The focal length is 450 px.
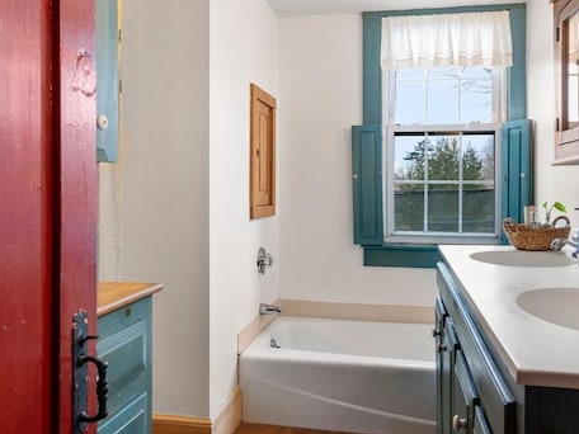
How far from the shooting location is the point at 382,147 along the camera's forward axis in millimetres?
2979

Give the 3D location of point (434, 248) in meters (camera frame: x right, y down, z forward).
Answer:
(0.96, 0.20, 2.92)

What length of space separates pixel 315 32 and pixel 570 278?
7.73ft

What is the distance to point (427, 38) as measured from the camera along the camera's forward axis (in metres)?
2.83

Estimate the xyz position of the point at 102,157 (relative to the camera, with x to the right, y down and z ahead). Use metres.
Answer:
(-0.51, -0.16, 1.27)

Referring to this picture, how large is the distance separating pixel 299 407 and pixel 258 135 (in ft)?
5.00

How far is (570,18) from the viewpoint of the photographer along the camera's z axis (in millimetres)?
1674

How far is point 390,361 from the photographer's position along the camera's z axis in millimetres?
2319

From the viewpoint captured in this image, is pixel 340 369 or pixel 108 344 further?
pixel 340 369

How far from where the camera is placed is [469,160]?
9.67 feet

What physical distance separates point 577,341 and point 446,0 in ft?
8.36

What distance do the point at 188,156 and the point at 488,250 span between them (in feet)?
4.50

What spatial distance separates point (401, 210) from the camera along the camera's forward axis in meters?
3.10

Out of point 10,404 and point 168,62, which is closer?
point 10,404

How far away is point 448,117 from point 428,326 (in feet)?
4.56

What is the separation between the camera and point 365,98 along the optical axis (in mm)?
2974

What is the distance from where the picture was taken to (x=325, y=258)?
3104 mm

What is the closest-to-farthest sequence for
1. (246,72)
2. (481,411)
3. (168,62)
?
(481,411) < (168,62) < (246,72)

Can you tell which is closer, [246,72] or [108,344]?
[108,344]

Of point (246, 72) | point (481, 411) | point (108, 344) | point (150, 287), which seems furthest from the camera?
point (246, 72)

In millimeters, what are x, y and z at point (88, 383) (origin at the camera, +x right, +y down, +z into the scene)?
(-339, 282, 808)

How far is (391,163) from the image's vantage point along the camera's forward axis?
3054 mm

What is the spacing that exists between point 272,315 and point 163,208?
3.86 feet
